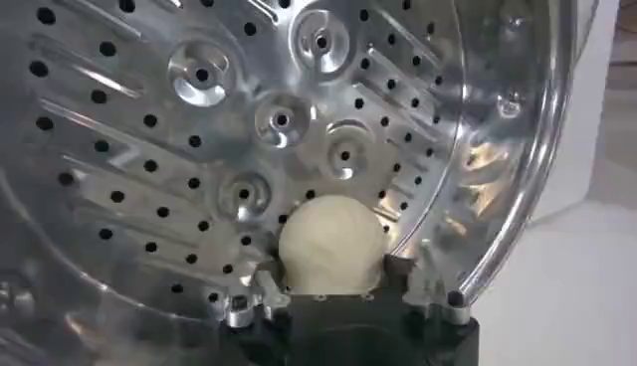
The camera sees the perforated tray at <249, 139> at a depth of 0.19 m.
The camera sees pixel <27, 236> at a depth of 0.16 m.
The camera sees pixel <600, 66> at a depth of 0.52 m.
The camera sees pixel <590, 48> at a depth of 0.50 m.
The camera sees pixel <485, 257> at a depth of 0.21 m.
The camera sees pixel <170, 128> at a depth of 0.18 m.
